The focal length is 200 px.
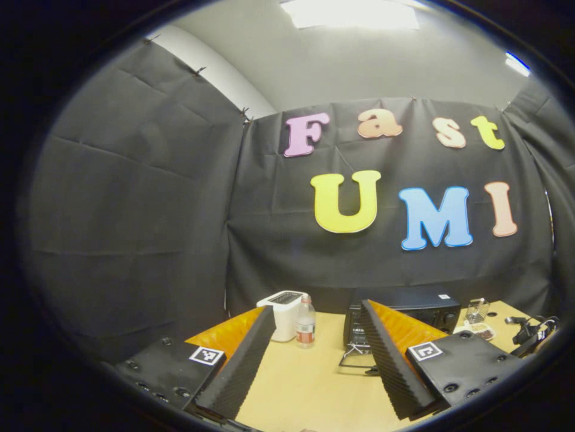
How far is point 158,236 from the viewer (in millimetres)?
724

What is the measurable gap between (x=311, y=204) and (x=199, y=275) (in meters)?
0.699

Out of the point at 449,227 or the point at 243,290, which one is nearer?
the point at 449,227

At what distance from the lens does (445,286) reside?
1.865 ft

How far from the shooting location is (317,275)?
0.865 meters

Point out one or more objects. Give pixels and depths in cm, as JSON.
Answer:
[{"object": "small bottle", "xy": [304, 324], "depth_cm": 50.8}, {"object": "oven", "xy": [412, 303], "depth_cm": 41.2}, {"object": "white toaster", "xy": [285, 306], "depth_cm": 57.7}]

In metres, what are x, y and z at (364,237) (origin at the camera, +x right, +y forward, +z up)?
(0.344, 0.806, -0.109)

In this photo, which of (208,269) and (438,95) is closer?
(208,269)

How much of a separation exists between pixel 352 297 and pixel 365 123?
1015mm

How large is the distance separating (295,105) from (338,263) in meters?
2.763

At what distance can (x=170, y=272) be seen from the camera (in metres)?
0.737

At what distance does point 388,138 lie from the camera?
0.840 m

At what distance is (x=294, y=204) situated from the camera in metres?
0.986

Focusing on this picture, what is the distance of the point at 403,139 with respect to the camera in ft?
2.618

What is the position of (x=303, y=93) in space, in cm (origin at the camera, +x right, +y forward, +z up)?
(16.9, 222.2, 199.9)

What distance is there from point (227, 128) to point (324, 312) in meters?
1.432

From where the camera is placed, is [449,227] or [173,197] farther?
[173,197]

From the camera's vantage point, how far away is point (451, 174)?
65.4 centimetres
